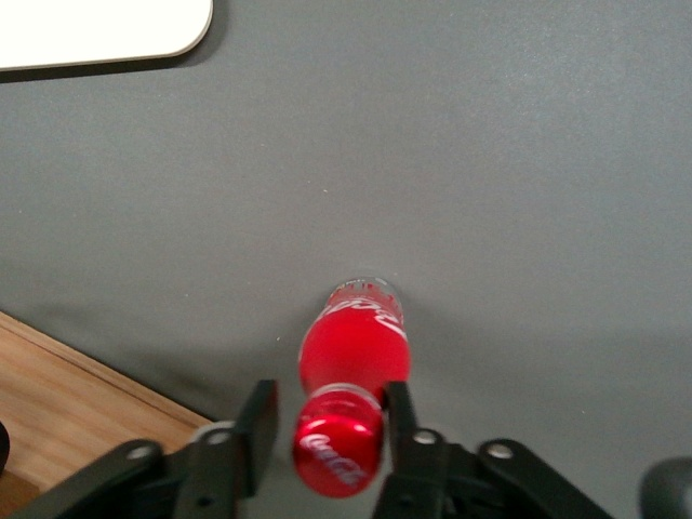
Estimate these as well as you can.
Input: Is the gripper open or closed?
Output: It is open.
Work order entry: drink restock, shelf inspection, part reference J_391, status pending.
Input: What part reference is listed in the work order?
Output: J_391
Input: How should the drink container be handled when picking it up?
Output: Grip it gently and keep it upright.
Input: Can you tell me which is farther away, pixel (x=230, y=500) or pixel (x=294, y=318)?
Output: pixel (x=294, y=318)
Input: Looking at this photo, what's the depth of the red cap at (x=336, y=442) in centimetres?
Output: 12.5
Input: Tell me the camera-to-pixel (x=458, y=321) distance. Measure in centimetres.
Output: 30.5
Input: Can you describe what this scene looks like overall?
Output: A red item with white script lettering stands on a plain grey surface, seen from above between two black gripper fingers. A piece of light wood is at the lower left, and a white object with a rounded corner is at the upper left.
